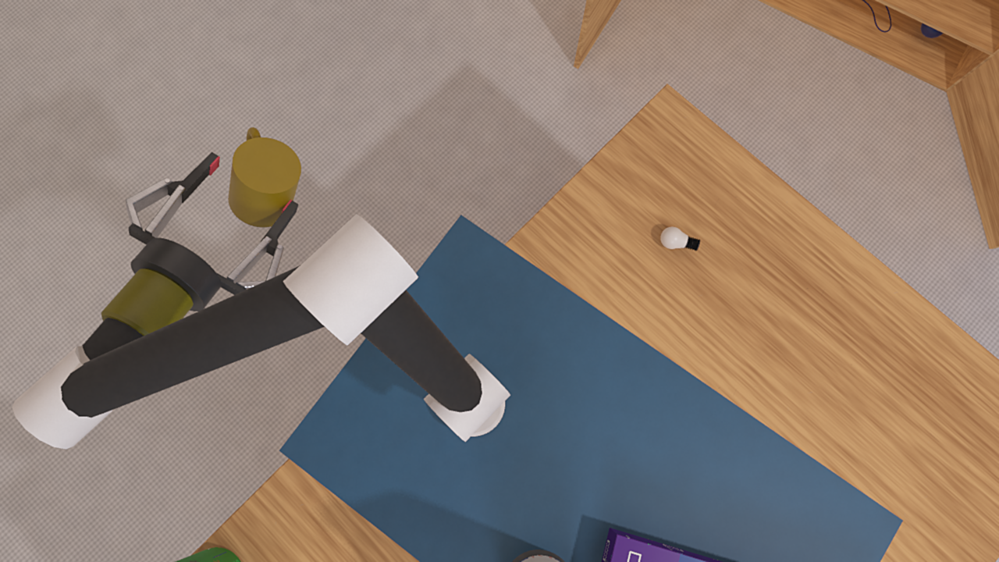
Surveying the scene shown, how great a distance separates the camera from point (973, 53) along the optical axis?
159.3cm

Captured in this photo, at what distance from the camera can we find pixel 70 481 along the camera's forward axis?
143.9cm

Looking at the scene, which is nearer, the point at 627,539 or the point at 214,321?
the point at 214,321

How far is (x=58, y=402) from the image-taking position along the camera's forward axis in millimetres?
549

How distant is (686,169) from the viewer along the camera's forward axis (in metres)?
0.906

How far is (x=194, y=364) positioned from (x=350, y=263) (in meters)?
0.169

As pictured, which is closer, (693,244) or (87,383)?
(87,383)

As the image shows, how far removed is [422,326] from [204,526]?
1185mm

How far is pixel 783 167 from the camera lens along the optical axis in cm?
160.0

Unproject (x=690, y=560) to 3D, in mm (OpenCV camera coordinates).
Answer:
(215, 314, 740)

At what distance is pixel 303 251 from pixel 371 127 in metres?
0.351

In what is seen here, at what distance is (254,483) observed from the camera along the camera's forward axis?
1.437m

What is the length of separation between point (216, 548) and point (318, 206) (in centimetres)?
94.4

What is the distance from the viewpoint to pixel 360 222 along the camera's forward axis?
1.414 feet

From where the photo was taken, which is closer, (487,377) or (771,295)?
(487,377)

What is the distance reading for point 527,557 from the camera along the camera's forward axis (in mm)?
757

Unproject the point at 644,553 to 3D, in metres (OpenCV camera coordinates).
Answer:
(0.163, 0.307, 0.742)

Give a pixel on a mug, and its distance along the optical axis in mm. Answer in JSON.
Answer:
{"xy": [262, 179], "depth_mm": 693}
